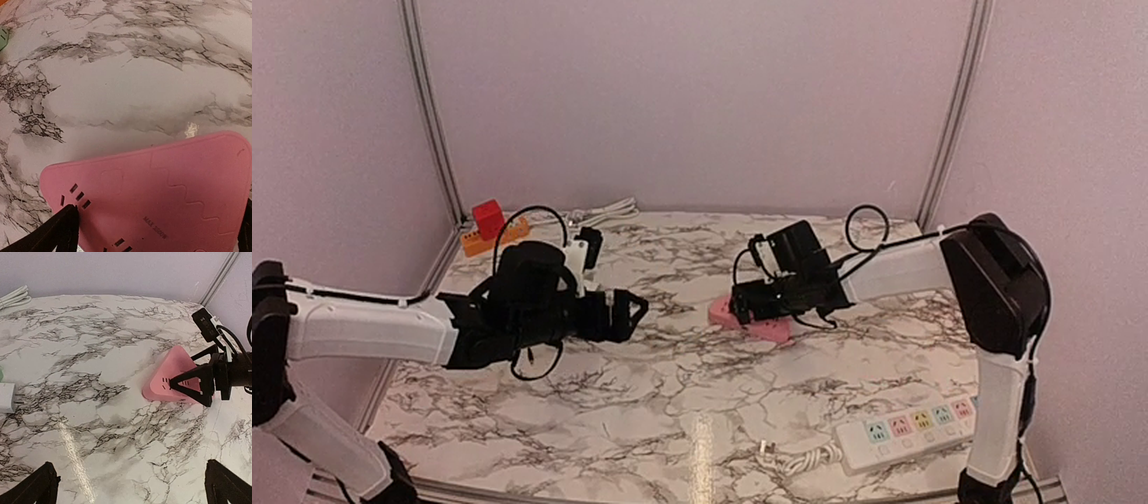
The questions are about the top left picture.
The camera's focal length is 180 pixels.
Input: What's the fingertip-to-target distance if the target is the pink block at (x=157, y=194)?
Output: roughly 0.9 in
